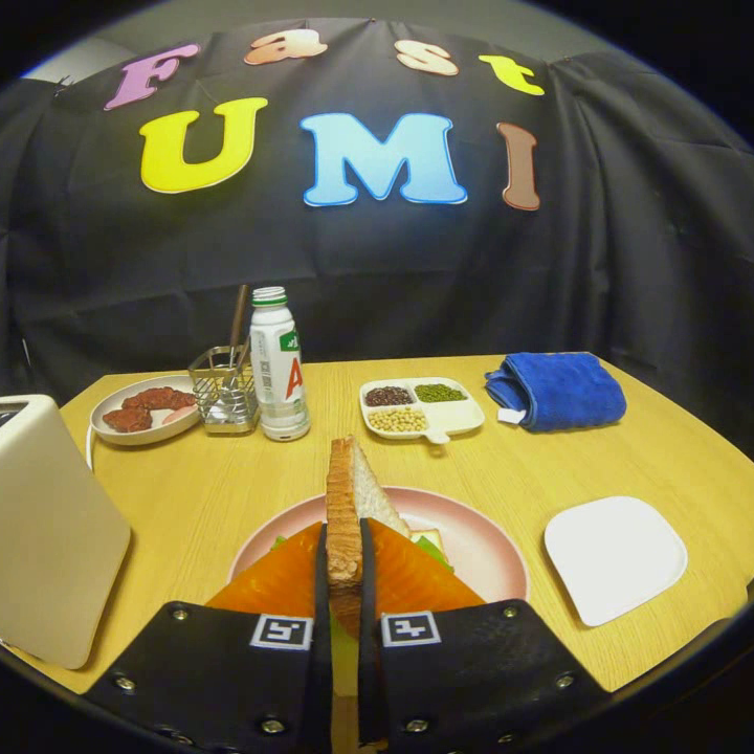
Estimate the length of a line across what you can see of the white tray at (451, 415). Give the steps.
Real size: about 16.4 cm
Edge pixels: (361, 410), (481, 410)
Size in the image = 481 - 361 = 120 px
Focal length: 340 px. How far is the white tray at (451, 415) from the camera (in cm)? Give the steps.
Depth = focal length * real size / size in the image = 340 * 16.4 / 120 = 46.5 cm
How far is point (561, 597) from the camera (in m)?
0.179
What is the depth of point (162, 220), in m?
0.595
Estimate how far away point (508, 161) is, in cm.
58.3
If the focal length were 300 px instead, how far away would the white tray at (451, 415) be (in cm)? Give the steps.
Depth = focal length * real size / size in the image = 300 * 16.4 / 120 = 41.0 cm
